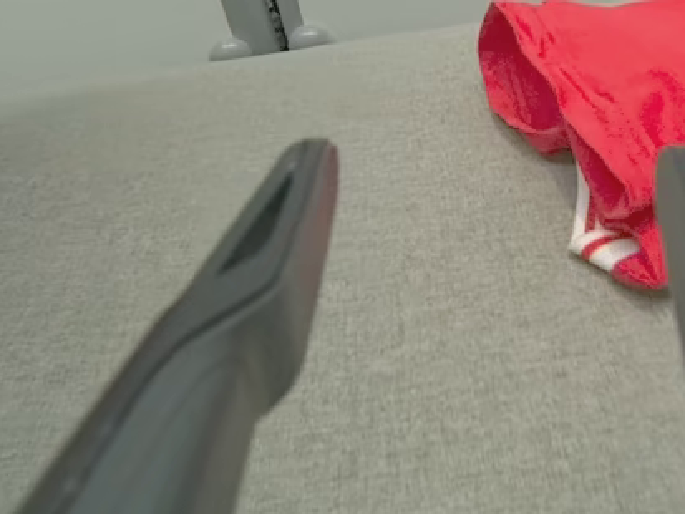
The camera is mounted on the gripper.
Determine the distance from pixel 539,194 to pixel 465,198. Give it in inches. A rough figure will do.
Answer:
1
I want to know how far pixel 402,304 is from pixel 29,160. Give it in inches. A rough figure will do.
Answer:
8
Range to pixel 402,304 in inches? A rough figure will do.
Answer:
10
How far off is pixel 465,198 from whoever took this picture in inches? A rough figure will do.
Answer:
11
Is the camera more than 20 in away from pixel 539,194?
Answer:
No.
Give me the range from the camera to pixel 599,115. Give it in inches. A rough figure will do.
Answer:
10
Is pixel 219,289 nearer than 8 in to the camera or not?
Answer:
Yes.
